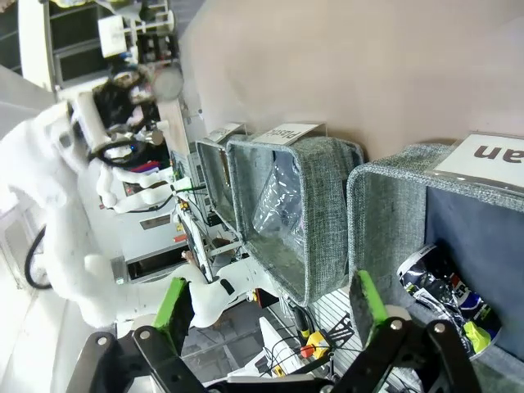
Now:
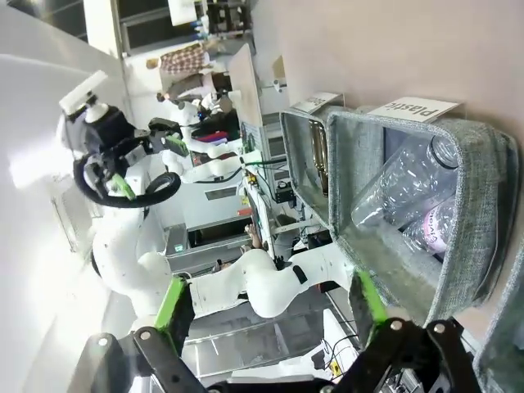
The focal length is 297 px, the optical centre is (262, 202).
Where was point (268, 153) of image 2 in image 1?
[197, 179]
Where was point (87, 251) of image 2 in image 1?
[32, 288]
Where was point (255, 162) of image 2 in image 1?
[185, 189]
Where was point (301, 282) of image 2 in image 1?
[229, 293]
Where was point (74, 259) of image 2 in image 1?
[21, 296]
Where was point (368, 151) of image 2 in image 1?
[263, 170]
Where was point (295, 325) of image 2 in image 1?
[244, 345]
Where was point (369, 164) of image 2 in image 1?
[265, 179]
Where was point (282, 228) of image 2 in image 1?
[217, 250]
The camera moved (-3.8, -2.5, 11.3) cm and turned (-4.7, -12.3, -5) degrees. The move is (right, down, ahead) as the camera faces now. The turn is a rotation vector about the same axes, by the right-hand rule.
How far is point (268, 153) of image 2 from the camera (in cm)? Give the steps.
In image 1: (197, 179)
Lens distortion: small
Without the rotation = (197, 179) rotated by (4.7, 12.3, 5) degrees = (265, 152)
Shift in x = 265 - 268 = -3 px, too small to triangulate
Estimated depth ≈ 218.1 cm
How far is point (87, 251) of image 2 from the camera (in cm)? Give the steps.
In image 1: (32, 288)
Lens distortion: too large to triangulate
Estimated depth ≈ 247.7 cm
